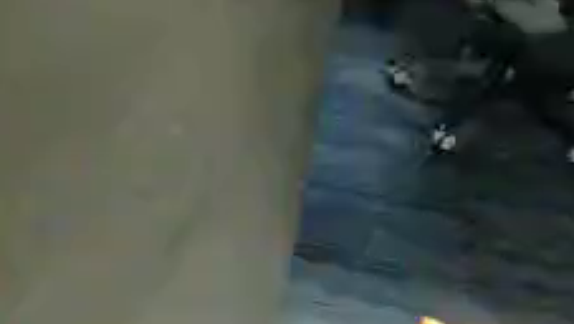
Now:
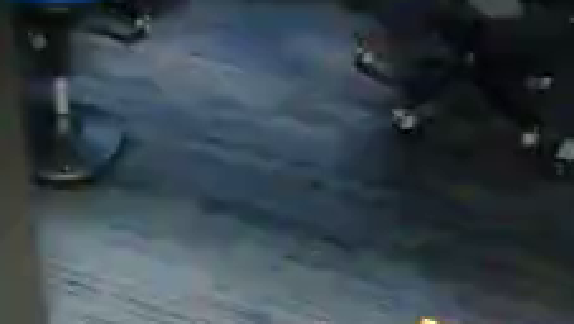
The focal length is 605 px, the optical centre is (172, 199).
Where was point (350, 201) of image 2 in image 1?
[393, 228]
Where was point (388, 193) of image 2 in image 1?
[433, 219]
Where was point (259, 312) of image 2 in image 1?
out of view
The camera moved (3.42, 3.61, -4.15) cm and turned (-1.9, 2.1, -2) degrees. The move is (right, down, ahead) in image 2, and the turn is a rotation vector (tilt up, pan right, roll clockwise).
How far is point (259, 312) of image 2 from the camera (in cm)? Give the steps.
Match in image 1: out of view, so can't triangulate
Depth by eye: about 130.0 cm
